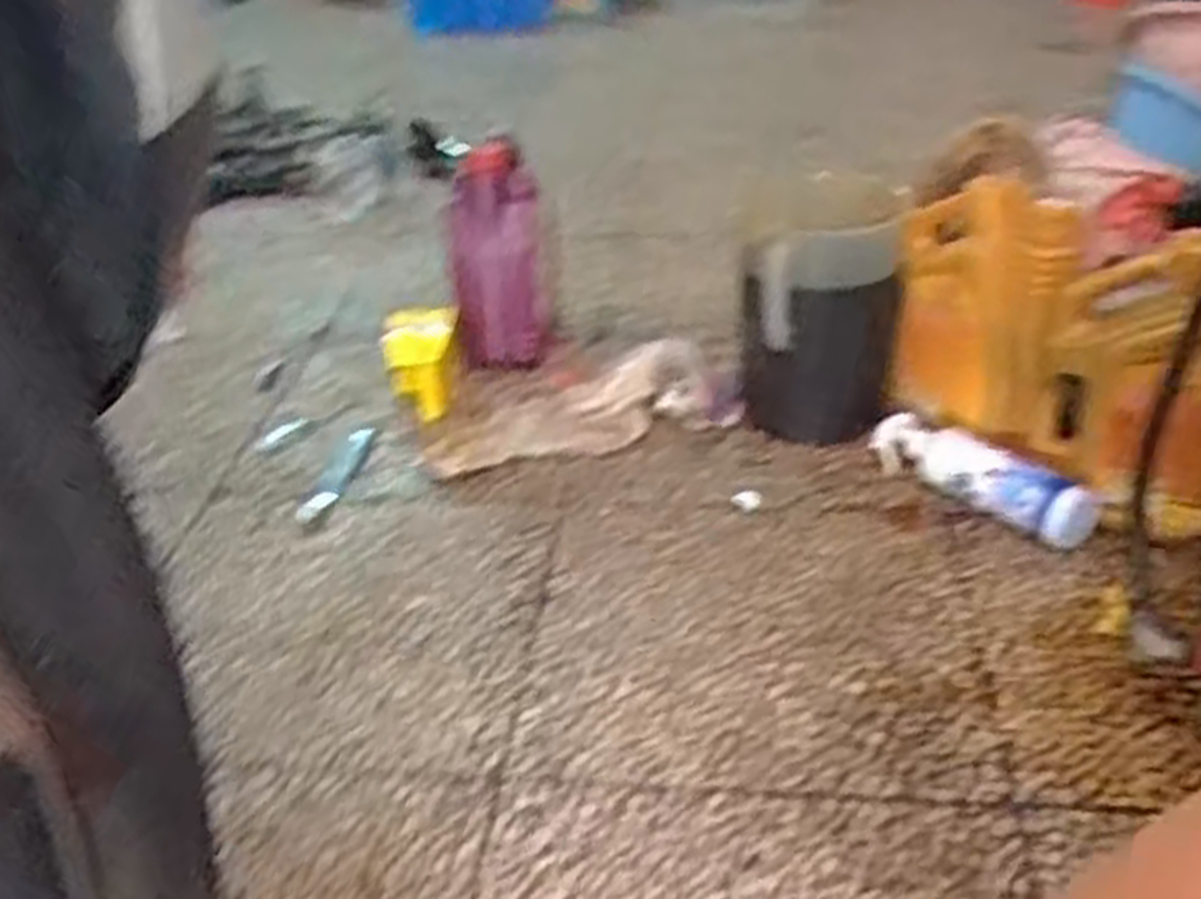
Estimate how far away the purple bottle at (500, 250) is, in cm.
148.3
